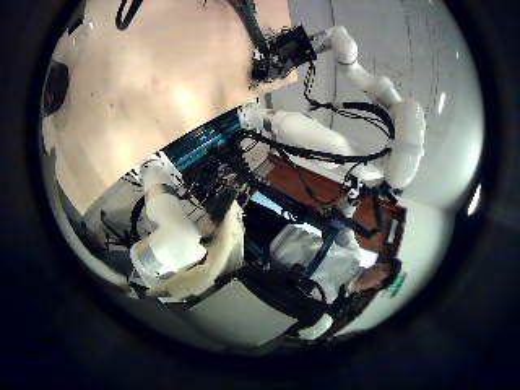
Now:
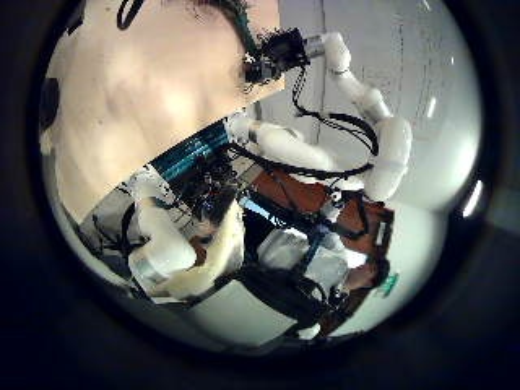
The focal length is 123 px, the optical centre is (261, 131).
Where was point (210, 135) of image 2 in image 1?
[223, 125]
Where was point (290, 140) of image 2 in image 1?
[305, 124]
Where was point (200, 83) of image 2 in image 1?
[214, 71]
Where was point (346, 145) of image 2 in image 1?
[361, 135]
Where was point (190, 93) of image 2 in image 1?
[204, 80]
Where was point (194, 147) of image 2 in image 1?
[208, 135]
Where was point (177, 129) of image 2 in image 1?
[189, 118]
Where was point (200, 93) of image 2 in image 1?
[214, 80]
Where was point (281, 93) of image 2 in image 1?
[293, 85]
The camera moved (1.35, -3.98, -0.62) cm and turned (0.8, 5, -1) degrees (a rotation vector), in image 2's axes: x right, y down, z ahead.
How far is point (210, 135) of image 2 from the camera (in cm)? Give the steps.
Same point in image 1: (223, 125)
Lens distortion: small
Without the rotation = (223, 125) rotated by (-0.8, -5, 1) degrees = (211, 126)
Parallax in y = 126 - 135 = -9 px, too small to triangulate
Depth: about 48.7 cm
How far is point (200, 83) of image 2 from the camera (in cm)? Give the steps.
Same point in image 1: (214, 71)
Lens distortion: too large to triangulate
Depth: about 35.3 cm
